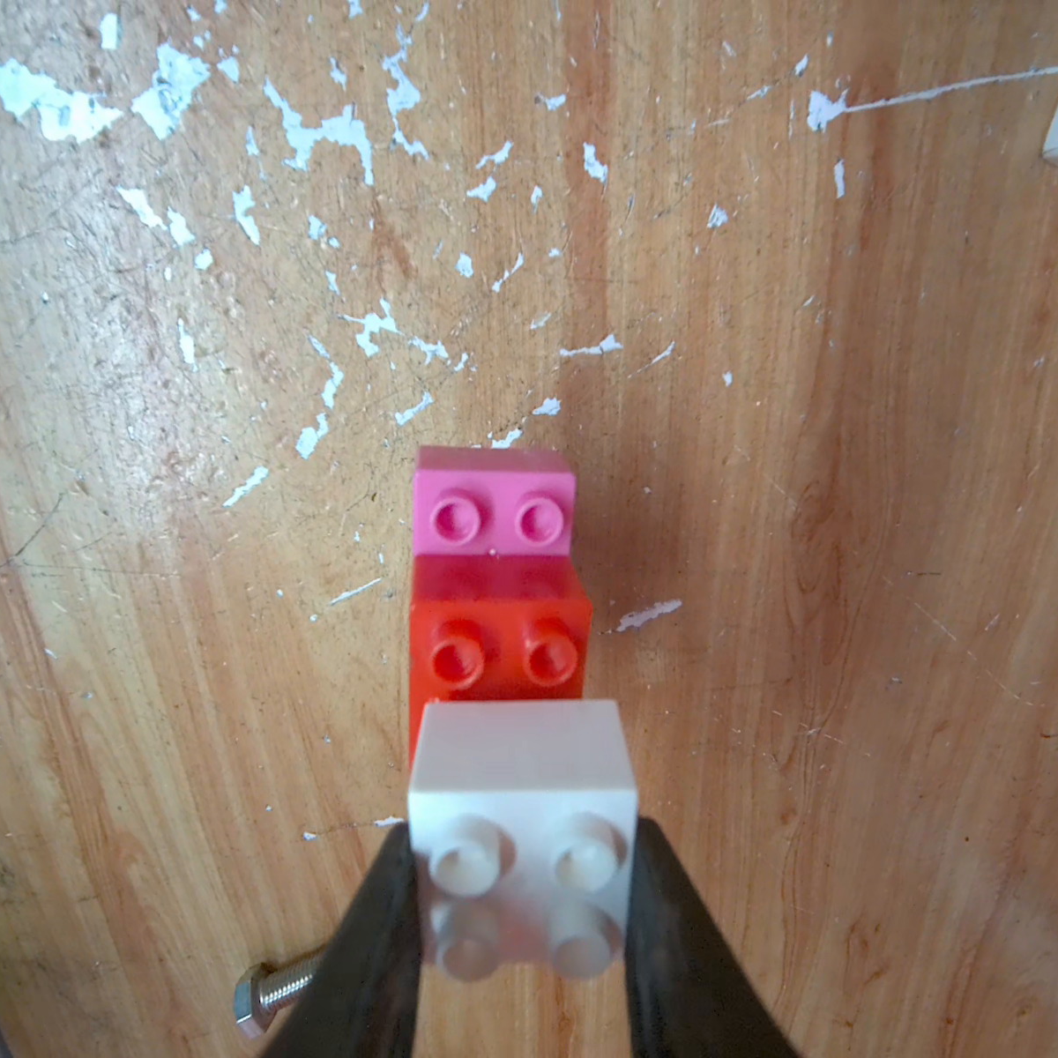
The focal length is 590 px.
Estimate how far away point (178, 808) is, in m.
0.242
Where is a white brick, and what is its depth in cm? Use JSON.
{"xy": [526, 778], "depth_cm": 8.6}
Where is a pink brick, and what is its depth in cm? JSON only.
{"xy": [495, 500], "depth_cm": 11.7}
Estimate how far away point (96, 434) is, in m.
0.192
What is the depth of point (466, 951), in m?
0.086
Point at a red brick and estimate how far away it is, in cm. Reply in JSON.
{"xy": [500, 641], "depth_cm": 10.7}
